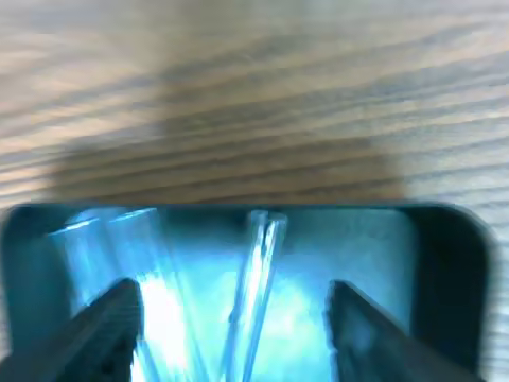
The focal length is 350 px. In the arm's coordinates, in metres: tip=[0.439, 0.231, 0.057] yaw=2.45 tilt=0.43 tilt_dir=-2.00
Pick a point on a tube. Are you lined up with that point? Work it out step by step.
Tube: at (253, 264)
Going straight down, the gripper lands at: (251, 248)
Offset right in the picture ≈ 0.001 m
Offset up in the picture ≈ -0.008 m
Picture right, in the arm's axes = (cos(yaw), sin(yaw)) = (cos(2.45), sin(2.45)) = (-0.770, 0.638)
Picture up, in the arm's axes = (-sin(yaw), cos(yaw)) = (-0.638, -0.770)
Move = offset right × picture right + offset up × picture up = 0.001 × (-0.770, 0.638) + (-0.008) × (-0.638, -0.770) = (0.004, 0.007) m
Goal = tip + move = (0.439, 0.231) + (0.004, 0.007) = (0.443, 0.238) m
Distance to move = √(0.004² + 0.007²) = 0.008 m
Lined up (within 0.02 m)? 0.008 < 0.02, so yes
